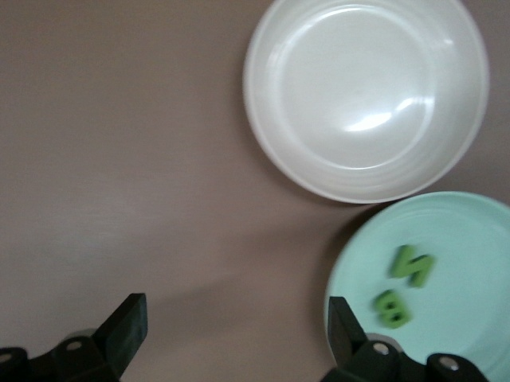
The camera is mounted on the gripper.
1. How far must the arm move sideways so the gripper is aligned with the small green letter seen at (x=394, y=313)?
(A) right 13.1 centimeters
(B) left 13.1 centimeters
(A)
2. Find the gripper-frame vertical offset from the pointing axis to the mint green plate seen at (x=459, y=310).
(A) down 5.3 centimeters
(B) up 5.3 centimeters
(A)
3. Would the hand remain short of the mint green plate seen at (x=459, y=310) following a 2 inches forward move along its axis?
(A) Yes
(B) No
(A)
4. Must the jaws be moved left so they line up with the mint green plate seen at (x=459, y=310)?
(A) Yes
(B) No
(B)
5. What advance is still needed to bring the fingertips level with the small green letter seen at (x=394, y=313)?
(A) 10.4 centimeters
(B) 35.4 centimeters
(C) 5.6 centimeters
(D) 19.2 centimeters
(A)
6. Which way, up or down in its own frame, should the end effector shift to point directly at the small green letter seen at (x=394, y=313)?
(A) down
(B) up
(A)
